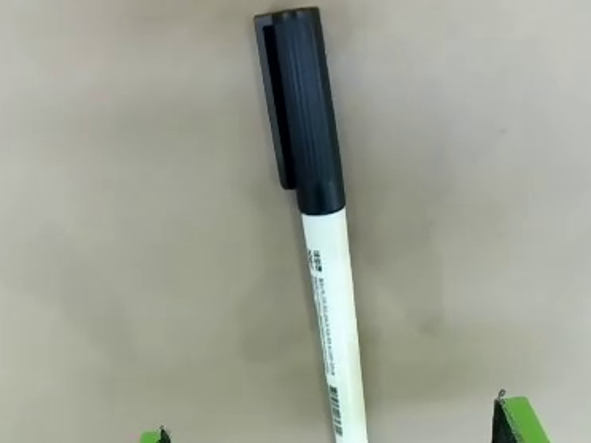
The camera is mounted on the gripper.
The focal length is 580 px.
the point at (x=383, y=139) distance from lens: 14.8 cm.
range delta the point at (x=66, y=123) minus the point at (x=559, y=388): -2.7 cm.
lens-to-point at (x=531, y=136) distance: 14.7 cm.
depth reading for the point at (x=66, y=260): 15.9 cm.
